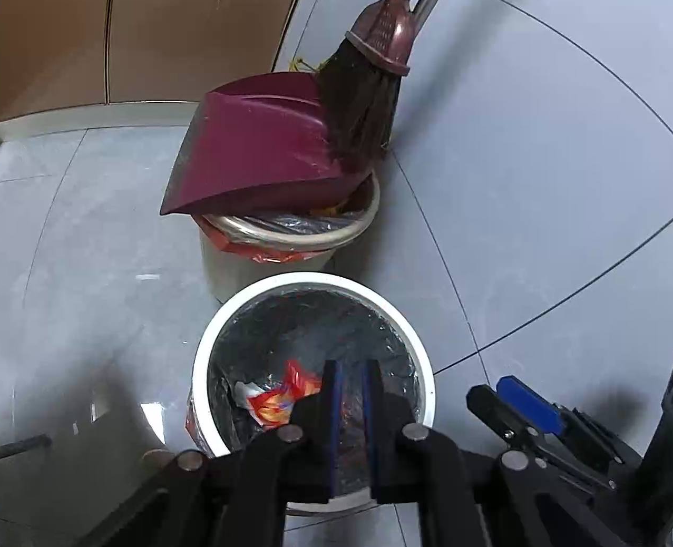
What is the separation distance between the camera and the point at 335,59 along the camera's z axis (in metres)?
0.379

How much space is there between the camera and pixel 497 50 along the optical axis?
0.274 metres

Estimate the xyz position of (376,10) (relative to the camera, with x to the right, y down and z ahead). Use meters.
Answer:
(0.041, -0.302, 0.279)

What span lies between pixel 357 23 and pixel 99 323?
24.90 inches

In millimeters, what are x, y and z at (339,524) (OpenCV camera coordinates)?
(-1, 424, 429)

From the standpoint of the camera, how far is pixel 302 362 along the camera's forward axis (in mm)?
440

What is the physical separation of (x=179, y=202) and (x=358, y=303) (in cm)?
23.2

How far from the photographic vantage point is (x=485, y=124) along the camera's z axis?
313mm

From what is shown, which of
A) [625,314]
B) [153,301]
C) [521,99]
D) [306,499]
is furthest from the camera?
[153,301]

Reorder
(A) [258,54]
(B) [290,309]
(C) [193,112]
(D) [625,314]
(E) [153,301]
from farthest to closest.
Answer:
(C) [193,112]
(A) [258,54]
(E) [153,301]
(B) [290,309]
(D) [625,314]

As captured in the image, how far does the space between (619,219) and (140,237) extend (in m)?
0.749

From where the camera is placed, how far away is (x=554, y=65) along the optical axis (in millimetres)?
213

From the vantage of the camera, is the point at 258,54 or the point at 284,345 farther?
the point at 258,54

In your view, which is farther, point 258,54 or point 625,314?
point 258,54

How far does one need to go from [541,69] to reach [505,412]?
1.036 ft

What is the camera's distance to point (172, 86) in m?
0.666

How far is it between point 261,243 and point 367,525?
501mm

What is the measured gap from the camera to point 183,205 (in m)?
0.312

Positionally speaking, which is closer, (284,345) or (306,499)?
(306,499)

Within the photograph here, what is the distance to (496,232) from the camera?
311 millimetres

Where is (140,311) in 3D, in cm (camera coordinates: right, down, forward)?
(-35.8, 6.6, 51.1)

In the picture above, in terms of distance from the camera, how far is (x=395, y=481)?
0.061 meters

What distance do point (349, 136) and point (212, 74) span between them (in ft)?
2.028
